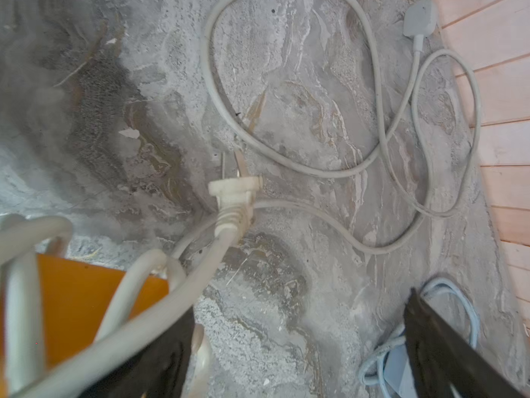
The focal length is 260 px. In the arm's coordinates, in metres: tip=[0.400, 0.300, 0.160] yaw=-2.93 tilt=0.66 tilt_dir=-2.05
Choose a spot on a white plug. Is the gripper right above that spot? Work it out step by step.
White plug: pixel (421, 15)
Spot straight below the gripper: (230, 232)
Error right in the image ≈ 0.203 m
Error up in the image ≈ 0.216 m
Image right, in the arm's axes = (cos(yaw), sin(yaw)) = (cos(-2.93), sin(-2.93)) = (-0.978, -0.210)
Image up, in the arm's axes = (-sin(yaw), cos(yaw)) = (0.210, -0.978)
Move = error right * image right + error up * image up = 0.203 * (-0.978, -0.210) + 0.216 * (0.210, -0.978) = (-0.153, -0.254) m
Goal = tip + move = (0.400, 0.300) + (-0.153, -0.254) = (0.247, 0.046) m
Length of the move = sqrt((-0.153)^2 + (-0.254)^2) = 0.297 m
Lined up (within 0.02 m)? 0.297 >= 0.02, so no
